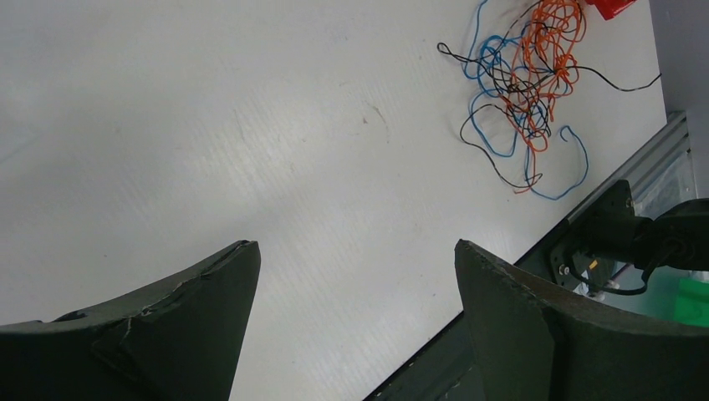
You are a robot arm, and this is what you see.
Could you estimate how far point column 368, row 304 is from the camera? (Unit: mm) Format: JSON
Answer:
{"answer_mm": 337}
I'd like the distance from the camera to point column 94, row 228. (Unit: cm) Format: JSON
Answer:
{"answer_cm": 23.1}
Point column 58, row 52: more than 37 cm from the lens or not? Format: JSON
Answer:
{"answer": false}
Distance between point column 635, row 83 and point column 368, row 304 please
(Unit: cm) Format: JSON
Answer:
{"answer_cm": 49.8}
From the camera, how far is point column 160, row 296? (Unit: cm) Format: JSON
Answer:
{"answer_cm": 8.6}
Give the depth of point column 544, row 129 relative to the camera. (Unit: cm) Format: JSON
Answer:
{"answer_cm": 42.7}
